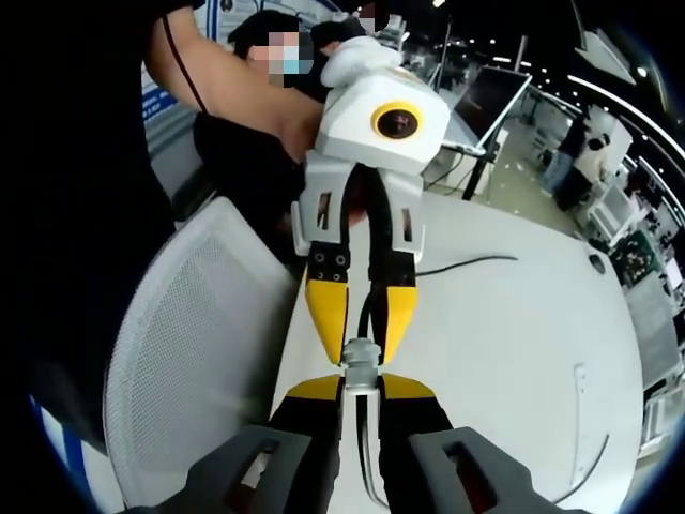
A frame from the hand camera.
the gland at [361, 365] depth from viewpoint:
4.3 inches
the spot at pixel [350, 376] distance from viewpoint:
4.2 inches
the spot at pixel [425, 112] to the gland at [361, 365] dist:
5.5 inches
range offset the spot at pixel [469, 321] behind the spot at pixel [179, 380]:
5.7 inches
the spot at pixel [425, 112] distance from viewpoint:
3.8 inches
